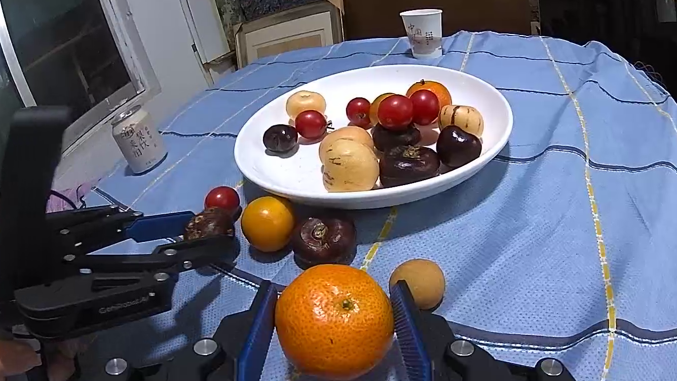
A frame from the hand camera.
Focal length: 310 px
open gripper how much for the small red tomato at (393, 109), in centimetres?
about 2.7 cm
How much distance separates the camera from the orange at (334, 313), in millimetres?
about 104 mm
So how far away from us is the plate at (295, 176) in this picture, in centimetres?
about 26.7 cm
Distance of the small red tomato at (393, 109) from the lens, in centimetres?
about 22.9 cm
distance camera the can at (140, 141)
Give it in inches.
about 14.7 in
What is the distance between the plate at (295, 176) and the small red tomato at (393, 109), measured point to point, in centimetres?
about 10.0 cm
